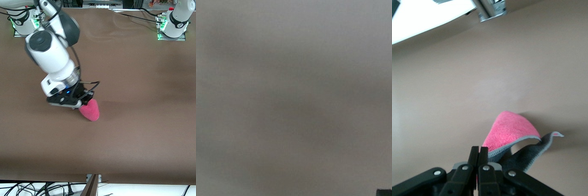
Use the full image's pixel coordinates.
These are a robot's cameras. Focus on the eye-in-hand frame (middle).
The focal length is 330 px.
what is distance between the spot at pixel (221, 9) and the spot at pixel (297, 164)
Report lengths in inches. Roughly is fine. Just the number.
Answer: 11
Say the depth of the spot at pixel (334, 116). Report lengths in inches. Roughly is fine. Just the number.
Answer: 21
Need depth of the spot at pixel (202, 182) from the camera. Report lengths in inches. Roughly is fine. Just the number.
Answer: 24
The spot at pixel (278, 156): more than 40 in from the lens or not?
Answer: no
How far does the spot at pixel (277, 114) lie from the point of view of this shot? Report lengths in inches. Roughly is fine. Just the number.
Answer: 21
